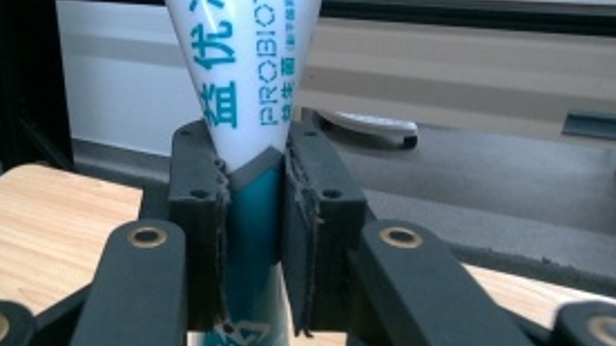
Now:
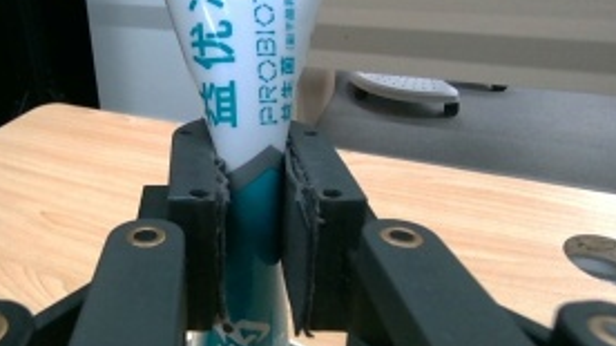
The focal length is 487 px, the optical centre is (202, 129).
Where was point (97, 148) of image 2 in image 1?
[72, 218]
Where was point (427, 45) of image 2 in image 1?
[386, 88]
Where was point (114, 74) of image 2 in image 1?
[86, 103]
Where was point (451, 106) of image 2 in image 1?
[410, 139]
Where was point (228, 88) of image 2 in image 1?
moved
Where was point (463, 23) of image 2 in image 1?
[419, 69]
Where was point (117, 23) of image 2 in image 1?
[90, 53]
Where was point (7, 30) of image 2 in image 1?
out of view
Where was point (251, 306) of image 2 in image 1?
moved
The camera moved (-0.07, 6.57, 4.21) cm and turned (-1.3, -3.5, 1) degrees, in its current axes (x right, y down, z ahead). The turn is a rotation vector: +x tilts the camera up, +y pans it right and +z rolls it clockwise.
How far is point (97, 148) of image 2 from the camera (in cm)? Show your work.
In image 1: (72, 218)
Lens distortion: small
Corrected for the turn = (72, 218) rotated by (1.3, 3.5, -1) degrees = (105, 207)
Shift in y = 207 - 148 = 59 px
Pixels from centre = 207 - 129 = 78 px
Depth = (focal length * move down - pixels from centre * move ahead) / shift = (487 * 6.57 - 78 * 4.21) / 59 = (3199.59 - 328.38) / 59 = 2871.21 / 59 = 48.7 cm
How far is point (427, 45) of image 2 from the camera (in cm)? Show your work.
In image 1: (386, 88)
Lens distortion: small
Corrected for the turn = (386, 88) rotated by (1.3, 3.5, -1) degrees = (420, 72)
Shift in y = 72 - 45 = 27 px
Pixels from centre = 72 - 129 = -57 px
Depth = (focal length * move down - pixels from centre * move ahead) / shift = (487 * 6.57 - (-57) * 4.21) / 27 = (3199.59 - (-239.97)) / 27 = 3439.56 / 27 = 127.4 cm
